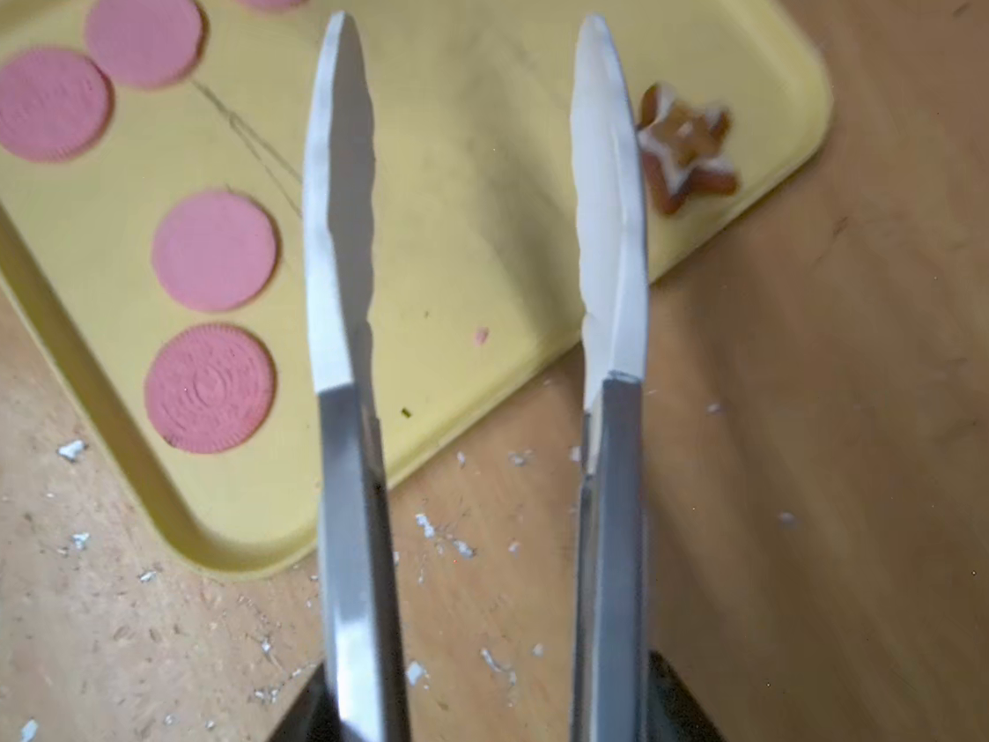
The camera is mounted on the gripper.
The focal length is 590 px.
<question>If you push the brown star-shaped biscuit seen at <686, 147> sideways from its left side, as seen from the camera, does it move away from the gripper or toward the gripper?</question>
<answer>away from the gripper</answer>
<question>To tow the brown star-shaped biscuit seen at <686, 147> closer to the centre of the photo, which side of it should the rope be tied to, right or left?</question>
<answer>left</answer>
